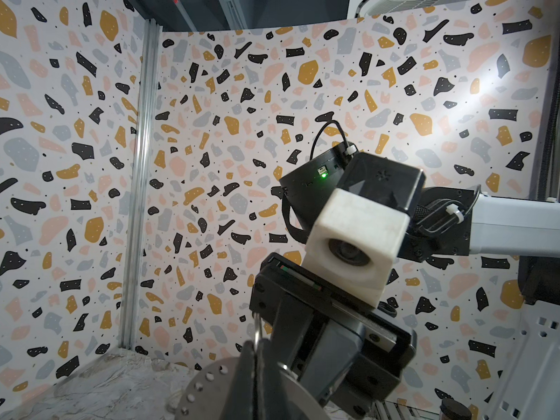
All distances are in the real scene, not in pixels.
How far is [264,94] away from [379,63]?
0.30 metres

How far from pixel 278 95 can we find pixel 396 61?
29.8 centimetres

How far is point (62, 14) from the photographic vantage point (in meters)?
0.47

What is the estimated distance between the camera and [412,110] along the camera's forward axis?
62.2cm

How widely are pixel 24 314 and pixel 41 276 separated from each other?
0.243 ft

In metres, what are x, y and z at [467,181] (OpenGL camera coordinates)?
(0.427, 0.060, -0.599)

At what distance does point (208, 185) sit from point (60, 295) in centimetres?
44.0

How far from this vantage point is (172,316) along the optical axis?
67.8cm

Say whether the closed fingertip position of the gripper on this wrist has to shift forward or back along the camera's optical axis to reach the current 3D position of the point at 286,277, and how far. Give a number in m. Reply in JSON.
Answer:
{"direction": "forward", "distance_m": 0.067}

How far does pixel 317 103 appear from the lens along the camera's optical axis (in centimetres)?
65.9

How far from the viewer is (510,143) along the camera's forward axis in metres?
0.59

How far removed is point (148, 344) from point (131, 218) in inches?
14.80

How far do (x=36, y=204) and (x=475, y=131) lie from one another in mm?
975

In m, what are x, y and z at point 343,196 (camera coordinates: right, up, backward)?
(0.028, 0.005, -0.111)

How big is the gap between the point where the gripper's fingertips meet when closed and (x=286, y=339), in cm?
4.3

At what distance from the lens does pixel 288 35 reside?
68.2 centimetres

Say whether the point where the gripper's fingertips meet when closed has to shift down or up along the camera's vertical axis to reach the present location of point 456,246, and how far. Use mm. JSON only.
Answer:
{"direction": "up", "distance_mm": 24}

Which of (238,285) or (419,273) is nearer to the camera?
(419,273)

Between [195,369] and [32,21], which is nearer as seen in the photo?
[32,21]

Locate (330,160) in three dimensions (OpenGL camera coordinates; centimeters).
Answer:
(4.0, 3.7, -20.2)

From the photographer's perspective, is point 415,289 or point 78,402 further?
point 415,289

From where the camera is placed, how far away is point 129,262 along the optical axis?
676 mm

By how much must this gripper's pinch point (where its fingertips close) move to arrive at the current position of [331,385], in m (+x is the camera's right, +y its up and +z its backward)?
(0.037, -0.027, -0.027)

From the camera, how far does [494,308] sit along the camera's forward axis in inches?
22.78

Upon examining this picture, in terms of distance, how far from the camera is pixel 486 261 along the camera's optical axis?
584 mm
